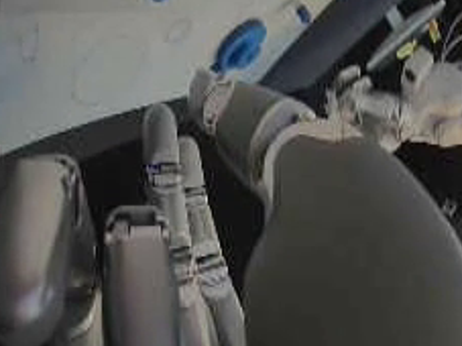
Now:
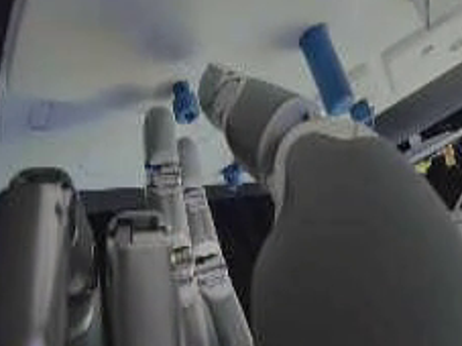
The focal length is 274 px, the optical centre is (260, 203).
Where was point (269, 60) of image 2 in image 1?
out of view
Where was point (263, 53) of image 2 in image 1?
out of view
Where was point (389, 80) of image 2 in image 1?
out of view
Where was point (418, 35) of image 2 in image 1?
out of view
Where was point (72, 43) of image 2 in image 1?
out of view
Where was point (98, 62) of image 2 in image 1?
out of view
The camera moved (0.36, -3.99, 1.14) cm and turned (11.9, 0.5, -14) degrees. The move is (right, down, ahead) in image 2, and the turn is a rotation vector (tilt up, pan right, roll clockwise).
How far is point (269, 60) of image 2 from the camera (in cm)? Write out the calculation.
In image 1: out of view, so can't triangulate
Estimated depth ~ 16.4 cm
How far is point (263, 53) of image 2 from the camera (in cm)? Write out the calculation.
In image 1: out of view, so can't triangulate
Estimated depth ~ 15.7 cm
